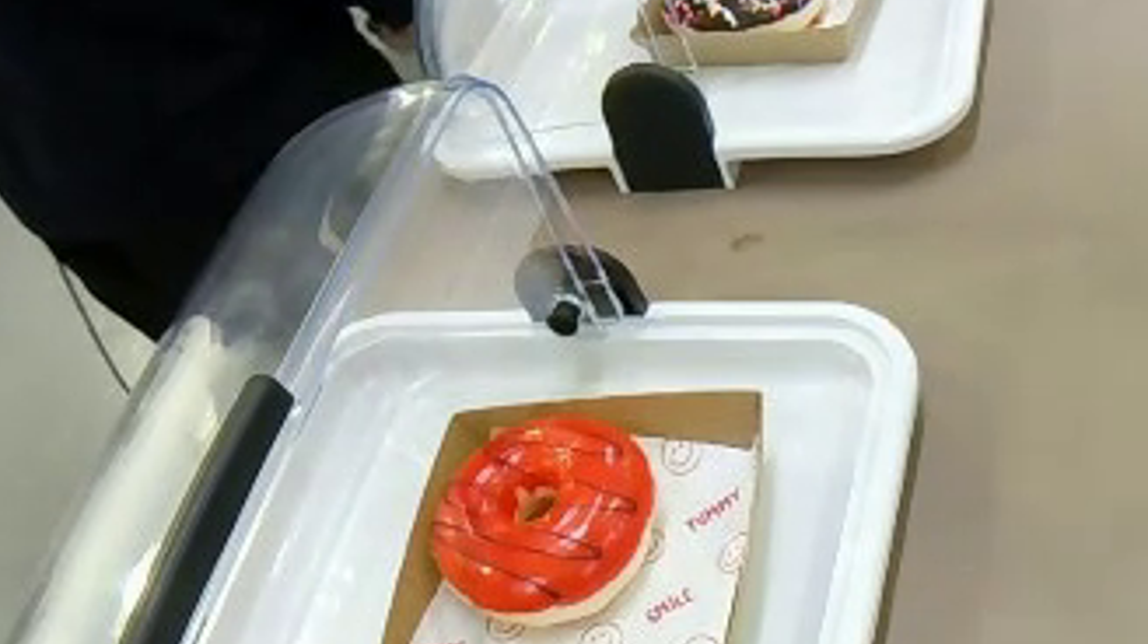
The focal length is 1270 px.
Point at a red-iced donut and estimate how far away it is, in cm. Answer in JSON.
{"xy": [547, 516], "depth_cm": 49.9}
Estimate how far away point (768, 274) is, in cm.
59.5
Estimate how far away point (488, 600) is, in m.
0.488
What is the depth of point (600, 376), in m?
0.559
